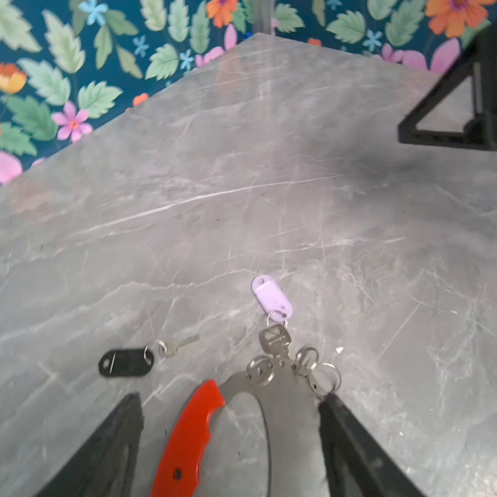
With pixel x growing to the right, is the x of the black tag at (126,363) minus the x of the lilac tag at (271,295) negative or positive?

Negative

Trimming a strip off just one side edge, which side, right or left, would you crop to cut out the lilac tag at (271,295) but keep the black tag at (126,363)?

Right

